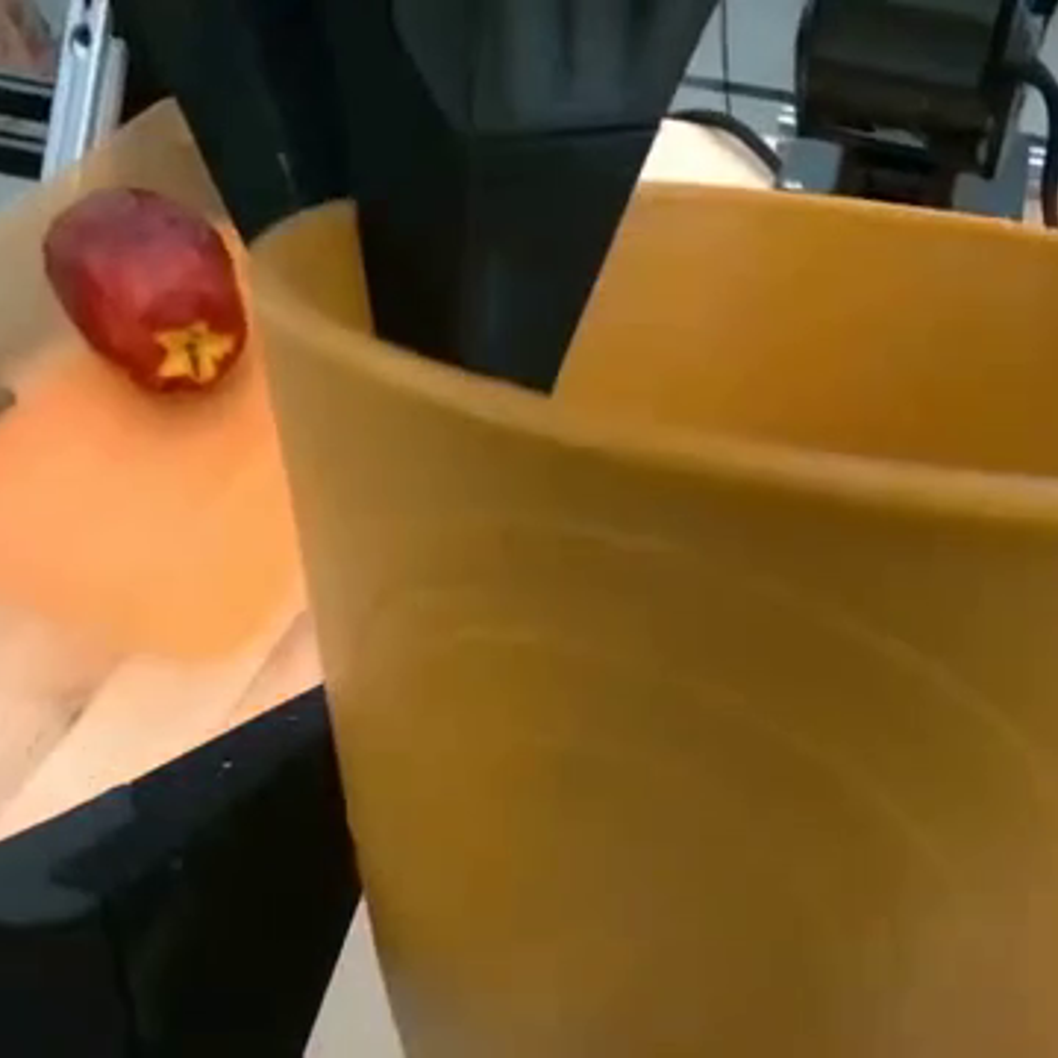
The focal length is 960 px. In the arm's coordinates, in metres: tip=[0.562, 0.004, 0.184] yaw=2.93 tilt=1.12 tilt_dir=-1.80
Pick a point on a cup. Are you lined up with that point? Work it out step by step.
Cup: pixel (877, 633)
Where the gripper would land if lowered straight down: below the picture
Offset right in the picture ≈ -0.002 m
Offset up in the picture ≈ -0.034 m (measured parallel to the ground, though from here the point appears above the landing spot)
Picture right, in the arm's axes = (cos(yaw), sin(yaw)) = (cos(2.93), sin(2.93)) = (-0.978, 0.210)
Picture up, in the arm's axes = (-sin(yaw), cos(yaw)) = (-0.210, -0.978)
Move = offset right × picture right + offset up × picture up = -0.002 × (-0.978, 0.210) + (-0.034) × (-0.210, -0.978) = (0.009, 0.033) m
Goal = tip + move = (0.562, 0.004) + (0.009, 0.033) = (0.571, 0.037) m
Length of the move = √(0.009² + 0.033²) = 0.034 m
Lined up (within 0.02 m)? 0.034 ≥ 0.02, so no
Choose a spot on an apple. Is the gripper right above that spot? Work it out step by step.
Apple: pixel (139, 263)
Where the gripper would land if lowered straight down: below the picture
Offset right in the picture ≈ -0.209 m
Offset up in the picture ≈ 0.273 m
Picture right, in the arm's axes = (cos(yaw), sin(yaw)) = (cos(2.93), sin(2.93)) = (-0.978, 0.210)
Picture up, in the arm's axes = (-sin(yaw), cos(yaw)) = (-0.210, -0.978)
Move = offset right × picture right + offset up × picture up = -0.209 × (-0.978, 0.210) + 0.273 × (-0.210, -0.978) = (0.147, -0.311) m
Goal = tip + move = (0.562, 0.004) + (0.147, -0.311) = (0.709, -0.307) m
Length of the move = √(0.147² + (-0.311)²) = 0.344 m
Lined up (within 0.02 m)? 0.344 ≥ 0.02, so no
